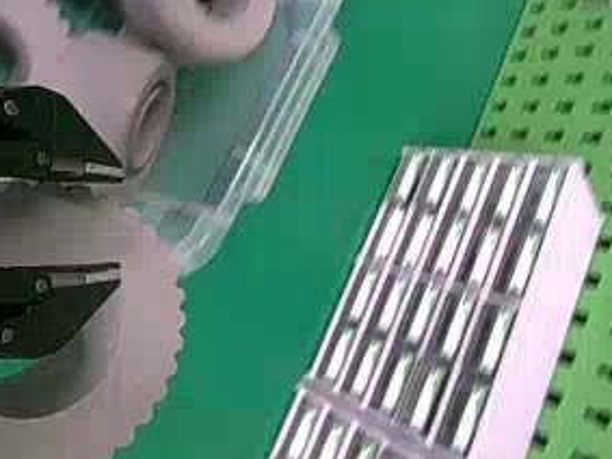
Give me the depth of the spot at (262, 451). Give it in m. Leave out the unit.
0.549

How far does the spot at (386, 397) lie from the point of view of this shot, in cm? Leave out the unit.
49.7

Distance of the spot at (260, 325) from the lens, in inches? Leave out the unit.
20.2

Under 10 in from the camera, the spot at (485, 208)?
no

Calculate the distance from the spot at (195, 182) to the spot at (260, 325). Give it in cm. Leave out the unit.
23.8

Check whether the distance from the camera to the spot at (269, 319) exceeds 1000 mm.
no

